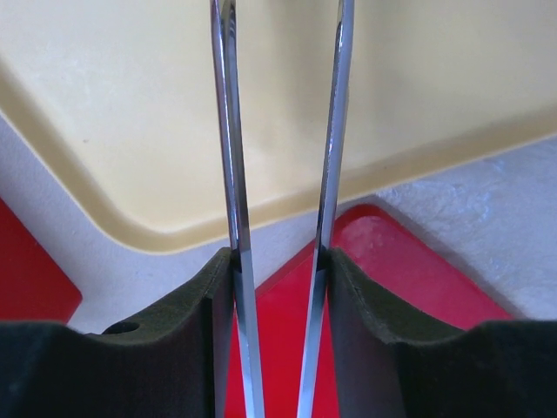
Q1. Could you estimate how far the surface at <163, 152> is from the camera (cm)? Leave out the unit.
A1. 18.7

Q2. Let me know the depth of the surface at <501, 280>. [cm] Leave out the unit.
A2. 22.5

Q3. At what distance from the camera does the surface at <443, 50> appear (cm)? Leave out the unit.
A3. 15.3

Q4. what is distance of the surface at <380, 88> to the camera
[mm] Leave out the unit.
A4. 164

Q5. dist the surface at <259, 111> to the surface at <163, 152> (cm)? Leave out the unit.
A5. 5.3

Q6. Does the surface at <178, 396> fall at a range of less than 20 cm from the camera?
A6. Yes.

